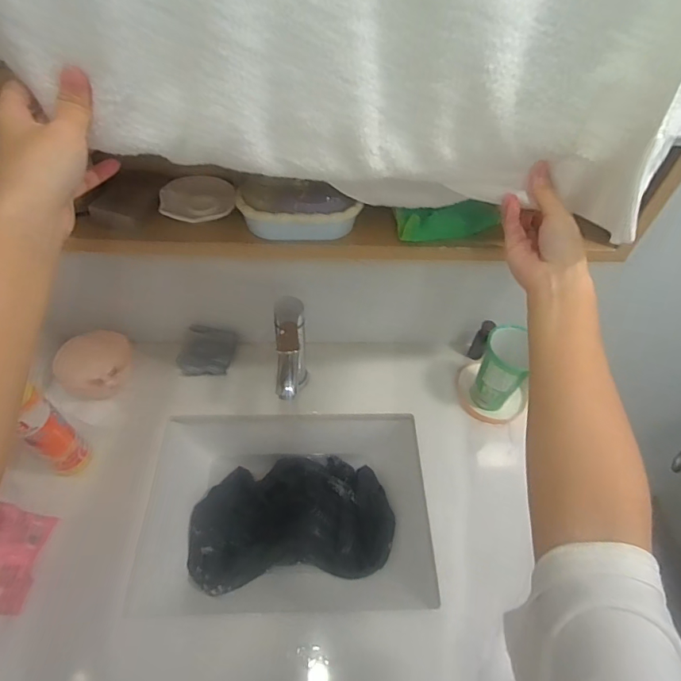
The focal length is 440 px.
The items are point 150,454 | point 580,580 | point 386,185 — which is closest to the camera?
point 580,580

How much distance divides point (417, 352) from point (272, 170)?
497 mm

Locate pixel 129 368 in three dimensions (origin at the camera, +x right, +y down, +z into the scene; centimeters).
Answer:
(-34.0, 4.5, 71.6)

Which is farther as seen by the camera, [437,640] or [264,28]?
[437,640]

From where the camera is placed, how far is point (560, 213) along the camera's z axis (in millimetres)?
389

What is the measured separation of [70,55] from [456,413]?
653 millimetres

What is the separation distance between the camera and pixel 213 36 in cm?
27.8

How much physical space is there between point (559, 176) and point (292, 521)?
2.037 ft

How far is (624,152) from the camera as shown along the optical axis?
36.2 cm

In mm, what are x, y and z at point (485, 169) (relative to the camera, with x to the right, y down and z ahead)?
(126, -148, 384)

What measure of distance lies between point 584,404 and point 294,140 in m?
0.30

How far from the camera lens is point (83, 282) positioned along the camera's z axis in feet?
2.38

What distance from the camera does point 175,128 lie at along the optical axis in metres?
0.33

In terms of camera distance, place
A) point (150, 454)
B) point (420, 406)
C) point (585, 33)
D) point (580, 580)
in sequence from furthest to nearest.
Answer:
point (420, 406)
point (150, 454)
point (585, 33)
point (580, 580)

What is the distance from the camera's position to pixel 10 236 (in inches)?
10.55

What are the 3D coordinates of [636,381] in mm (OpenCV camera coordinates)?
(713, 98, 1066)

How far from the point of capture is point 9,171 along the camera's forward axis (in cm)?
27.2

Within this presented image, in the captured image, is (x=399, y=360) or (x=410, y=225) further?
(x=399, y=360)

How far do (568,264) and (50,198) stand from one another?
39.9 cm

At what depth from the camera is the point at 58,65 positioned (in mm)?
294

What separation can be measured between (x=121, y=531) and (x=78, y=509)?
0.216 feet

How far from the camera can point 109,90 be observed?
0.31 m

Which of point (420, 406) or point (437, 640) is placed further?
point (420, 406)
